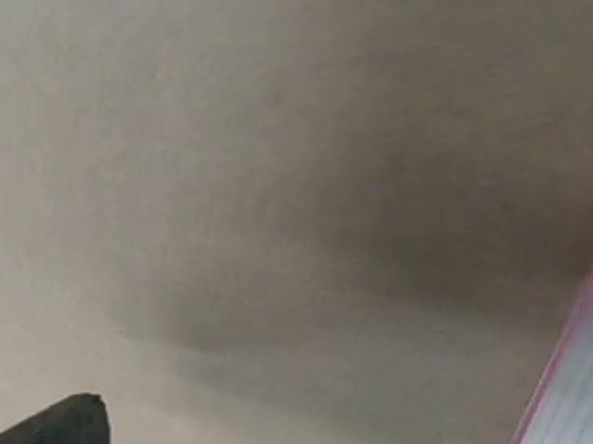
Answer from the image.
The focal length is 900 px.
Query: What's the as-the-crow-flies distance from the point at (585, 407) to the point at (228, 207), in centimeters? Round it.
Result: 7
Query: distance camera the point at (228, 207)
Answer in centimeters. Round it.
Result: 15
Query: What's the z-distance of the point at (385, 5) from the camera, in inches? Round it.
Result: 5
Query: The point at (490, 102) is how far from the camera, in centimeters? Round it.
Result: 12
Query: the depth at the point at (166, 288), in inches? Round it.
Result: 7
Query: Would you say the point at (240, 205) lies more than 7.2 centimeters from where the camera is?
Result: yes
